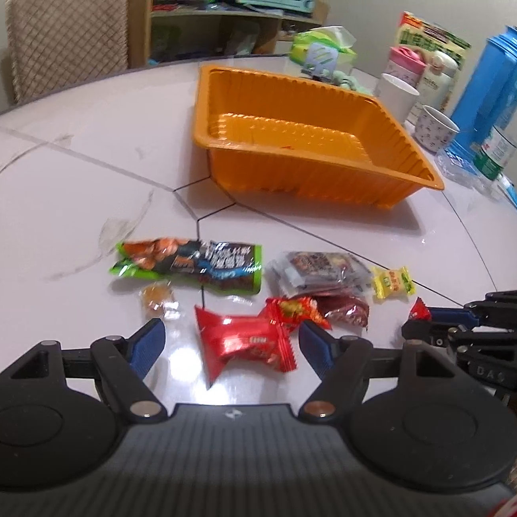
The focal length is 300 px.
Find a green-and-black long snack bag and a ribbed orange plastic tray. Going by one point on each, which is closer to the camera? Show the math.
Green-and-black long snack bag: at (189, 264), depth: about 21.5 cm
Ribbed orange plastic tray: at (304, 175), depth: about 27.4 cm
Compare the depths: 21.5 < 27.4
Closer to the camera: green-and-black long snack bag
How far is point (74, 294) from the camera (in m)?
0.207
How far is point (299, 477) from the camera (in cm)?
4.0
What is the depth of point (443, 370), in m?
0.069
